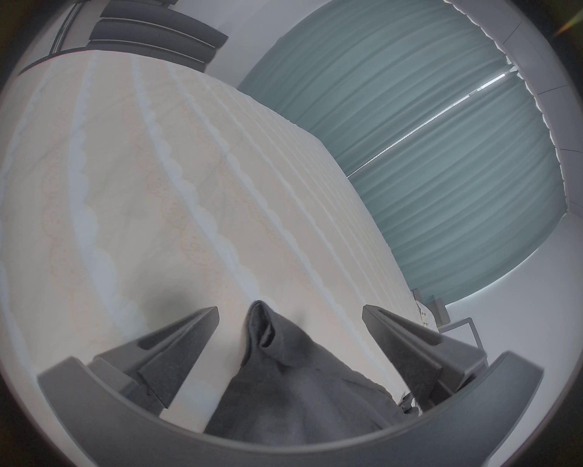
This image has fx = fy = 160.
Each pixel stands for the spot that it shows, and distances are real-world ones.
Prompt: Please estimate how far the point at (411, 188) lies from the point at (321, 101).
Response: 115.2 cm

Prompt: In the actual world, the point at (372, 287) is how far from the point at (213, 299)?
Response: 34.7 cm

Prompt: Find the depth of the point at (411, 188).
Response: 111.2 cm

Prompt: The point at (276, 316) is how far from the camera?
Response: 11.5 cm

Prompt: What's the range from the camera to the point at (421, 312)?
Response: 96.5 cm

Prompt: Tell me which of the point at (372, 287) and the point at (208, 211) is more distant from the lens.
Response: the point at (372, 287)

